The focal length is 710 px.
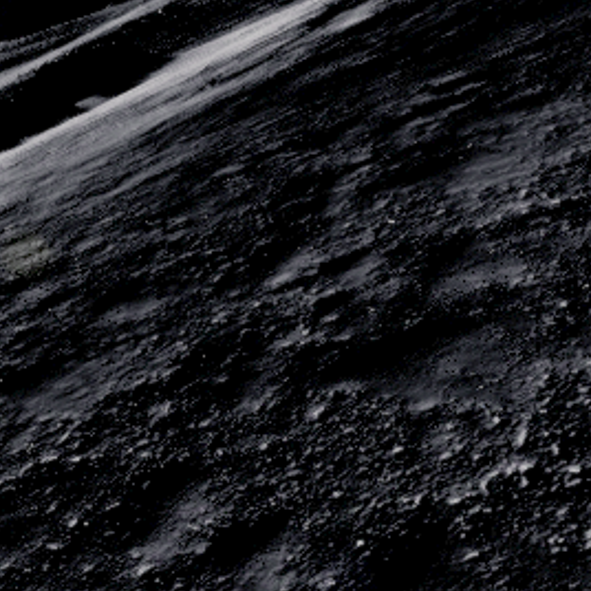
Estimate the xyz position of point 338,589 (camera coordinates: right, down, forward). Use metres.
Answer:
(0.28, 1.96, 4.59)

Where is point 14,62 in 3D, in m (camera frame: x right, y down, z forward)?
(-24.14, -19.63, 60.00)

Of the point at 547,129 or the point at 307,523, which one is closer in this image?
the point at 307,523

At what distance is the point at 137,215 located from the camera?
38.8 ft

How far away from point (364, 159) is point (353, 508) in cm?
689

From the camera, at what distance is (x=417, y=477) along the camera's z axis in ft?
17.6

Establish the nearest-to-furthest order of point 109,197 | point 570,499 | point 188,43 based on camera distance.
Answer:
point 570,499
point 109,197
point 188,43

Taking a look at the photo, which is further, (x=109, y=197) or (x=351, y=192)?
(x=109, y=197)

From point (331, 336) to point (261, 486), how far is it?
82.3 inches

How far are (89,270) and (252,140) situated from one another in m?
4.44

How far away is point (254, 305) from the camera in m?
8.20

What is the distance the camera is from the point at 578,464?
5.19m

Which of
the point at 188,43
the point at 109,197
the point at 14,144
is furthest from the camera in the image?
the point at 188,43

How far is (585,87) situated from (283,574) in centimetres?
881

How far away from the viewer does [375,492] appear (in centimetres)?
529

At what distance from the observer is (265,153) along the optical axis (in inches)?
497

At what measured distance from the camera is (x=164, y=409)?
6773 millimetres

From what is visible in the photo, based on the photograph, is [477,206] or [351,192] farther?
[351,192]

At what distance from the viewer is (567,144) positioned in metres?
9.72

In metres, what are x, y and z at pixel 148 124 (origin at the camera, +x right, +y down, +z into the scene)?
(-3.63, -4.04, 17.33)

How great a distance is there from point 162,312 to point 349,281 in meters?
2.29

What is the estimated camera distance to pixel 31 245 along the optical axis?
11951 mm

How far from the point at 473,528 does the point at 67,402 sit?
14.5ft
